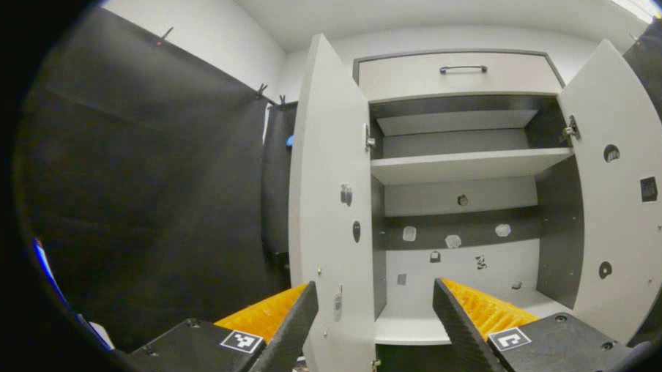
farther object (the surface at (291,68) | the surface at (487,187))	The surface at (291,68)
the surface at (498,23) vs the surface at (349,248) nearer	The surface at (349,248)
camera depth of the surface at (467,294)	10 cm
